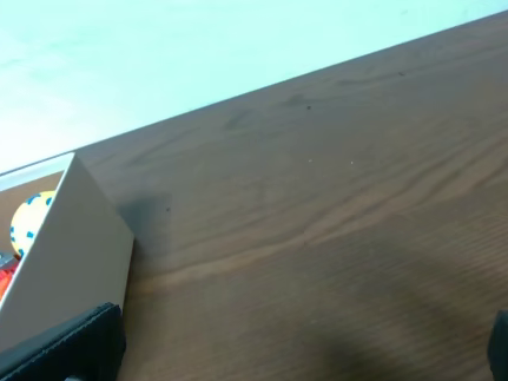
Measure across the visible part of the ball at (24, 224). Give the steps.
Actual size ≈ 4.5 cm
Edges: (14, 248), (40, 192)
Apparent size = √((40 - 14)² + (248 - 192)²) = 62 px
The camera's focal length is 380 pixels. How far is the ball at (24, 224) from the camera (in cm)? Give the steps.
Distance from the camera = focal length · actual size / apparent size = 380 · 4.5 / 62 = 27.6 cm
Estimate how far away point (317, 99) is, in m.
0.509
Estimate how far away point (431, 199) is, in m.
0.319
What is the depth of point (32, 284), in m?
0.222
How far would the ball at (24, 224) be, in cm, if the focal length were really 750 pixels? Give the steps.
Distance from the camera = focal length · actual size / apparent size = 750 · 4.5 / 62 = 54.4 cm
